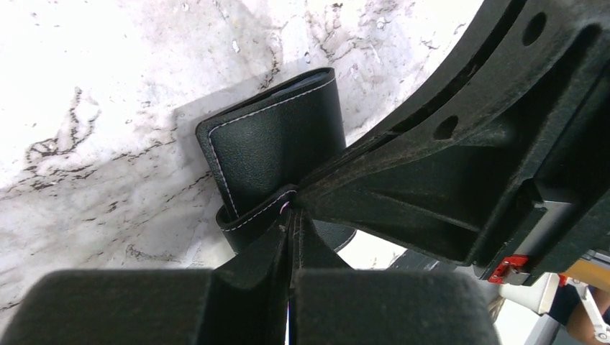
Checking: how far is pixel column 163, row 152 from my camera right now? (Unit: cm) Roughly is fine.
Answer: 12 cm
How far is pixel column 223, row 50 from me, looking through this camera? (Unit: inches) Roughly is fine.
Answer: 5 in
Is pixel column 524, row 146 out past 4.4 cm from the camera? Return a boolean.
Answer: true
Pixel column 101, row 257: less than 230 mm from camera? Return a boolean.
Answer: true
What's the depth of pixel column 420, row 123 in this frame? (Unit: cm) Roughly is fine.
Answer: 12 cm
